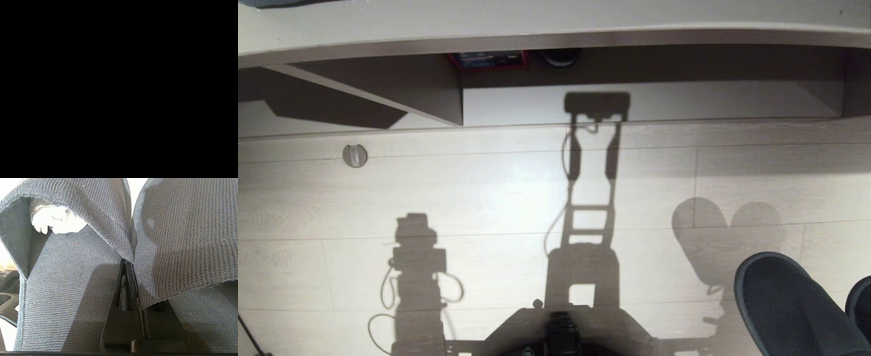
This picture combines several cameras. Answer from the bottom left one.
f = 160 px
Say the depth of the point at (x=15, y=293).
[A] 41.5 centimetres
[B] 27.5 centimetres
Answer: A
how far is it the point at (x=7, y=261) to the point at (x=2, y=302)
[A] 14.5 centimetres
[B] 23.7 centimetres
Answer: B
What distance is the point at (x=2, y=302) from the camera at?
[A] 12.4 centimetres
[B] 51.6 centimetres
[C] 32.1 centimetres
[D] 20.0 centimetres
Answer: C
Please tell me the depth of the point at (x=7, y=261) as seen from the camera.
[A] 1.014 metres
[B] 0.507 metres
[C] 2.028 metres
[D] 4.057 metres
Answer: B
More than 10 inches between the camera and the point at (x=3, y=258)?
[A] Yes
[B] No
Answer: A
